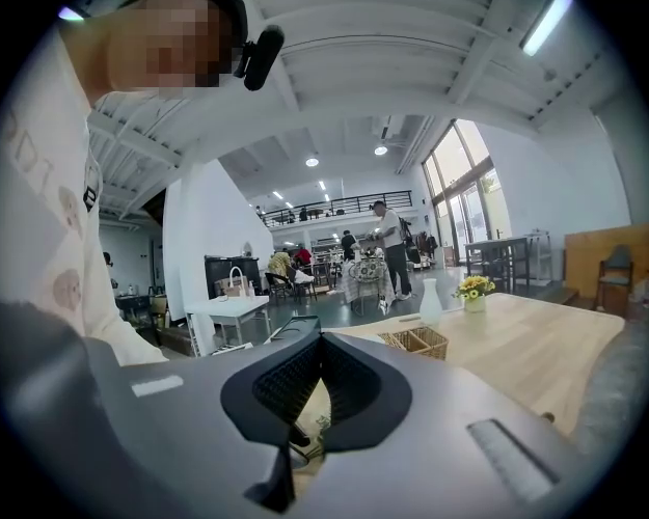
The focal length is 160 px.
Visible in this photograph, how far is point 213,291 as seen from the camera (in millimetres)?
1969

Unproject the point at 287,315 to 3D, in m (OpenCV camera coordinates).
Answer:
(-0.607, 0.904, 2.437)

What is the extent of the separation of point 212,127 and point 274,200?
609.2 centimetres

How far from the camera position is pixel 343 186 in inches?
268.37

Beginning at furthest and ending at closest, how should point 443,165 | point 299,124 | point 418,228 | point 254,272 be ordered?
point 418,228 > point 443,165 > point 254,272 > point 299,124

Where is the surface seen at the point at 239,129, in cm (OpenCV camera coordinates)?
(-102.7, -156.2, 141.3)

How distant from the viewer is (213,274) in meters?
2.032

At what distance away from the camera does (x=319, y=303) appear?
2.886m

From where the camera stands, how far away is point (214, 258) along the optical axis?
2.047 m

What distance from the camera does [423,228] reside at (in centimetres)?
587.5

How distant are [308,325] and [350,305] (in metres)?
2.009

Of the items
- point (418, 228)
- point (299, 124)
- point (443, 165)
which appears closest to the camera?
point (299, 124)

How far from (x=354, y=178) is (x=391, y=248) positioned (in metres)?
5.570

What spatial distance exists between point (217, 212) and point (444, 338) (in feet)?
12.551

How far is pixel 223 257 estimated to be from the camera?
2.205 m

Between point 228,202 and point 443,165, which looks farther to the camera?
point 443,165

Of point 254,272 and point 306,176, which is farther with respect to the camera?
point 306,176

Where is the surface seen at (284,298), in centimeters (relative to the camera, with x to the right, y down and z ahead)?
(-94.4, 91.0, 354.1)

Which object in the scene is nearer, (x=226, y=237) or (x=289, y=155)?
(x=226, y=237)

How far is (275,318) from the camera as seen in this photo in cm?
233.9

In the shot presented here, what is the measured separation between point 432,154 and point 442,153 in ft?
2.084

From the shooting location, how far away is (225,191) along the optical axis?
3.193 meters

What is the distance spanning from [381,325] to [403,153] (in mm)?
7759
